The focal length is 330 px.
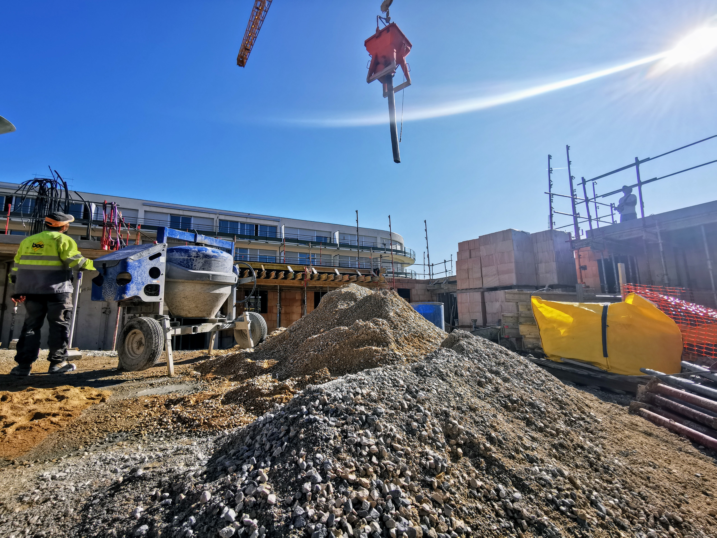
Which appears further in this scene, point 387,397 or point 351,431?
point 387,397

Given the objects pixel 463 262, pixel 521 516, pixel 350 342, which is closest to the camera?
pixel 521 516

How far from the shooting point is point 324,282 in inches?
668

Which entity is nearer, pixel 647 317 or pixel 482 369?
pixel 482 369

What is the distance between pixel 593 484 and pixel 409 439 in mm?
1439

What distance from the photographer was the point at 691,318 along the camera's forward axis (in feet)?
22.5

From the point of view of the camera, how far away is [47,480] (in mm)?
2324

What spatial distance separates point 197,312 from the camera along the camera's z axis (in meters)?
6.27

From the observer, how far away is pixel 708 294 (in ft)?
32.1

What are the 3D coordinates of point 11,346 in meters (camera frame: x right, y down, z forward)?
(-7.65, 1.70, 7.33)

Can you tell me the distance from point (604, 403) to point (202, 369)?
6633 millimetres

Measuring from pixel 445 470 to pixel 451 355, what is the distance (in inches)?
76.8

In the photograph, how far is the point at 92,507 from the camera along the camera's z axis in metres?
2.01

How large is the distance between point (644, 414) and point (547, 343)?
259 centimetres

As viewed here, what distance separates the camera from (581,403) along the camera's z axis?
414 cm

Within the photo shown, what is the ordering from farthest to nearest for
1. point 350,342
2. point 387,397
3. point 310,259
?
1. point 310,259
2. point 350,342
3. point 387,397

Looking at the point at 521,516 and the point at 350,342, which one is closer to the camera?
the point at 521,516

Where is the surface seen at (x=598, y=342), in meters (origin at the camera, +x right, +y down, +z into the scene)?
(4.68, 1.43, 6.49)

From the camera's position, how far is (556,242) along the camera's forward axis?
39.9 ft

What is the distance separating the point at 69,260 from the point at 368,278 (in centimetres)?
1333

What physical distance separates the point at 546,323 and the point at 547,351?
0.61 meters

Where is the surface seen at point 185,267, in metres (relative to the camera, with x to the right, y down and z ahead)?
(-3.08, -0.03, 5.92)

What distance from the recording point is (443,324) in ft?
36.9
